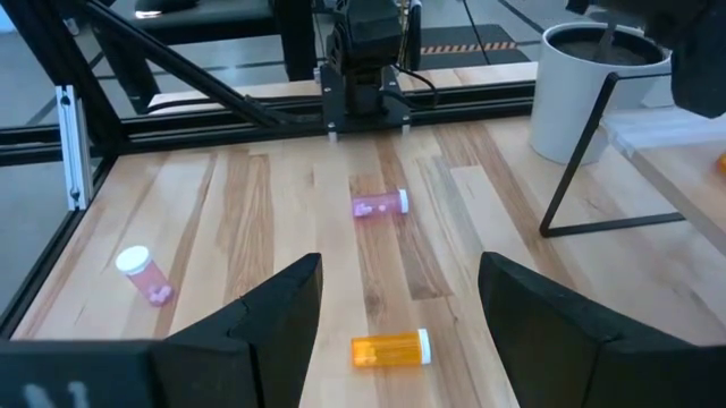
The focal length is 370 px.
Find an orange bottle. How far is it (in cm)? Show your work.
Position in the image: (391, 349)
Edges: (351, 356), (430, 345)
Size in pixels = sqrt((430 - 351)**2 + (356 - 345)**2) = 80 px
Real size ~ 6.4 cm
Distance = focal length * real size / size in pixels = 370 * 6.4 / 80 = 29.6 cm
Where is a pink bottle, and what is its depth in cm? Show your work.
Position in the image: (381, 205)
Edges: (353, 205), (408, 200)
Size in pixels = sqrt((408 - 353)**2 + (205 - 200)**2) = 55 px
Real size ~ 6.2 cm
Distance = focal length * real size / size in pixels = 370 * 6.2 / 55 = 41.7 cm
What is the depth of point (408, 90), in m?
0.626
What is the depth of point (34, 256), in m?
0.391
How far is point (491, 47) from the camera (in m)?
2.706
